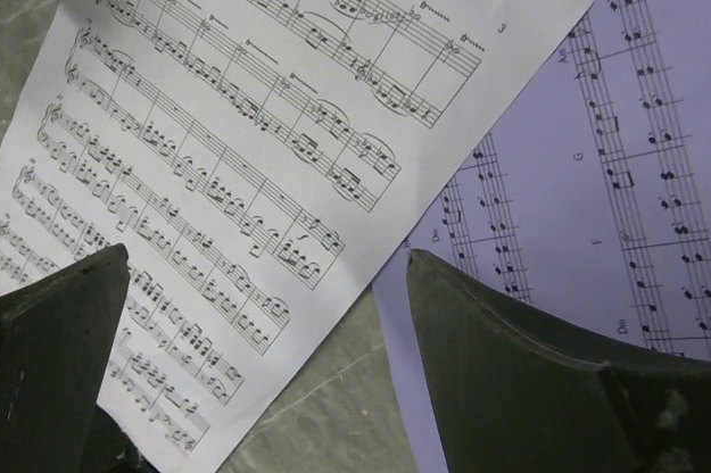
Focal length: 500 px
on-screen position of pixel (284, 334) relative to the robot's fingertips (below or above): below
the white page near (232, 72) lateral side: left
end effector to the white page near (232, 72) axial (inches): 4.0
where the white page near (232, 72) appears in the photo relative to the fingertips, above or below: above
